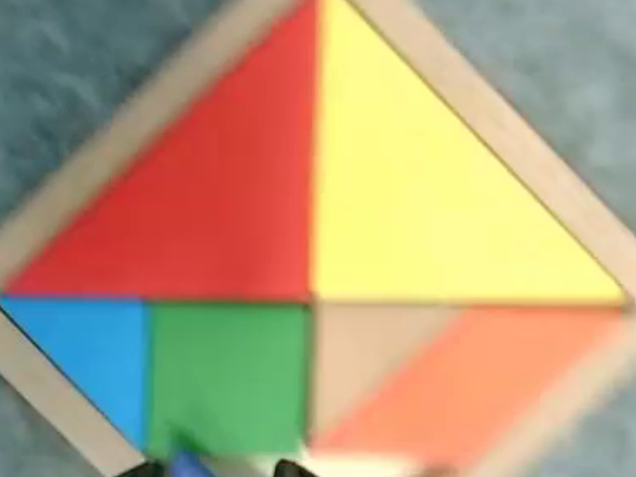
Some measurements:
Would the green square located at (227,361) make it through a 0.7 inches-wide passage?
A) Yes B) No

B

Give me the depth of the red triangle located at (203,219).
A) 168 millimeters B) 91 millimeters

A

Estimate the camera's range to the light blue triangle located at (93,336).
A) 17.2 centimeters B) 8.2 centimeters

A

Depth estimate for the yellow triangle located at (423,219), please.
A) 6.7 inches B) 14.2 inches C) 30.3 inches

A

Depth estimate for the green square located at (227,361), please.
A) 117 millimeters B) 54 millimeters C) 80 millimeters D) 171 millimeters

D

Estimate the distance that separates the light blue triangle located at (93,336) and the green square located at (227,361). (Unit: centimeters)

3.1 centimeters.

